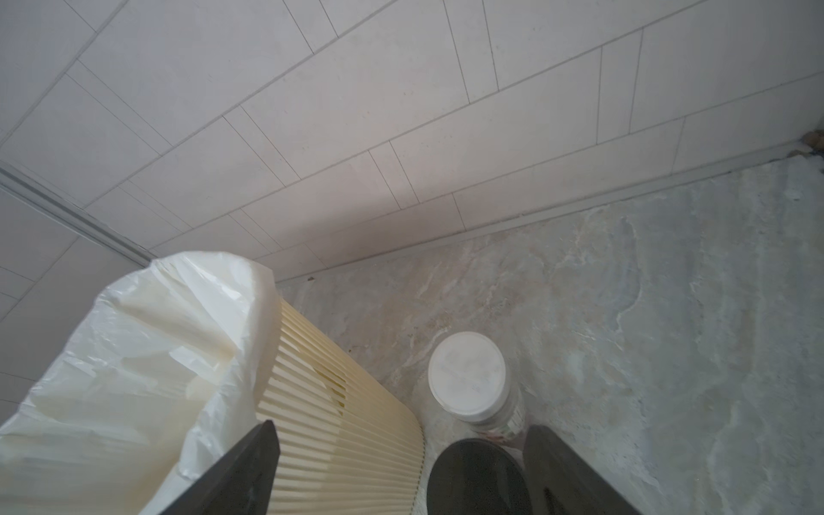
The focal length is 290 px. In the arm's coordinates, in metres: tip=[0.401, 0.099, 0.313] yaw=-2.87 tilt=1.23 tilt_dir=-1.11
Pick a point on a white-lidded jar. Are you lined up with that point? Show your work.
White-lidded jar: pixel (473, 387)
Where the gripper would land if it went straight down: (533, 511)
Error right in the image ≈ -0.004 m
Error up in the image ≈ 0.060 m
Image right, in the arm's axes = (cos(yaw), sin(yaw)) = (cos(-2.87), sin(-2.87)) = (-0.963, -0.268)
Image up, in the arm's axes = (-sin(yaw), cos(yaw)) = (0.268, -0.963)
Move = error right × image right + error up × image up = -0.004 × (-0.963, -0.268) + 0.060 × (0.268, -0.963) = (0.020, -0.057) m
Goal = tip + move = (0.401, 0.099) + (0.020, -0.057) = (0.421, 0.042) m
Distance to move = √(0.020² + (-0.057)²) = 0.060 m
Lined up (within 0.02 m)? 0.060 ≥ 0.02, so no
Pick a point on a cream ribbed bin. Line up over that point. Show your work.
Cream ribbed bin: pixel (350, 437)
Where the gripper would land if it went straight down: (533, 511)
Error right in the image ≈ -0.105 m
Error up in the image ≈ 0.034 m
Image right, in the arm's axes = (cos(yaw), sin(yaw)) = (cos(-2.87), sin(-2.87)) = (-0.963, -0.268)
Image up, in the arm's axes = (-sin(yaw), cos(yaw)) = (0.268, -0.963)
Move = error right × image right + error up × image up = -0.105 × (-0.963, -0.268) + 0.034 × (0.268, -0.963) = (0.110, -0.005) m
Goal = tip + move = (0.401, 0.099) + (0.110, -0.005) = (0.511, 0.094) m
Distance to move = √(0.110² + (-0.005)²) = 0.110 m
Lined up before the move (within 0.02 m)? 0.110 ≥ 0.02, so no
